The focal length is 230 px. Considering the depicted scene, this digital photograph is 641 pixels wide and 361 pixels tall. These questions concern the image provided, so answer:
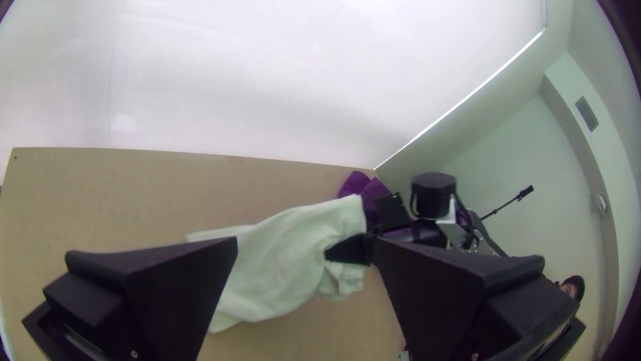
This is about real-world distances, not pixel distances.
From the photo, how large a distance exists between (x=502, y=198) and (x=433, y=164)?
69.0 centimetres

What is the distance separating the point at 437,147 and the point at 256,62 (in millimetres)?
1321

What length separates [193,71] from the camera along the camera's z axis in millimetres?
408

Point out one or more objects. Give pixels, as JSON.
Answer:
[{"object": "t-shirt", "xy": [287, 260]}]

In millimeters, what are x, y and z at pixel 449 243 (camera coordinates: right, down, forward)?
(232, 94, 307)

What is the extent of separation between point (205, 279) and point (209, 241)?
16 millimetres

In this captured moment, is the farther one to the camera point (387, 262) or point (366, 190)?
point (366, 190)

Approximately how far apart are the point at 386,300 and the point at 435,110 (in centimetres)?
84.0

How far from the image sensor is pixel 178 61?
1.216 ft

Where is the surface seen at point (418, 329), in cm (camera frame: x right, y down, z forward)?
(4.2, 5.3, 6.5)

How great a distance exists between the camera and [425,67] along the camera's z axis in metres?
0.63

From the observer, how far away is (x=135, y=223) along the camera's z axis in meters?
0.33

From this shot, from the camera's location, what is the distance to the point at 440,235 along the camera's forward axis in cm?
31.1

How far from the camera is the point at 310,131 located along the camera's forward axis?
0.75 meters

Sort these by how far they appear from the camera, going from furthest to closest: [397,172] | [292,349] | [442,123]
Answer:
[397,172], [442,123], [292,349]

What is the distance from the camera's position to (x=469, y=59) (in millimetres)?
630

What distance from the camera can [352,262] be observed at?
0.32m
